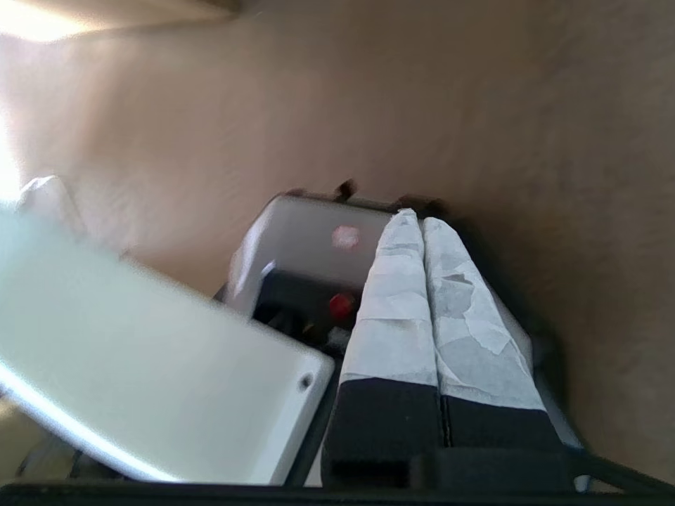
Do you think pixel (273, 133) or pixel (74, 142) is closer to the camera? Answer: pixel (273, 133)
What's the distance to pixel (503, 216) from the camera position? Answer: roughly 70.1 cm
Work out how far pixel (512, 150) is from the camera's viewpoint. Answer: roughly 67.9 cm
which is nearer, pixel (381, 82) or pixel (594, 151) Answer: pixel (594, 151)
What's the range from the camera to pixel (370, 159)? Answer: roughly 83.5 cm
